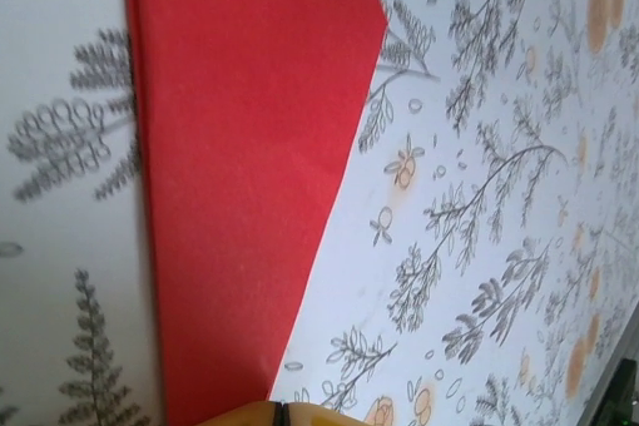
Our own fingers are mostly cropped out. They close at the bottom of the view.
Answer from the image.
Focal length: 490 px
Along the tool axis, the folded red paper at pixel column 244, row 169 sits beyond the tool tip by 0.013 metres.
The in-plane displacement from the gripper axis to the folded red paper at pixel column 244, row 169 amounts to 0.007 metres to the left and 0.046 metres up.
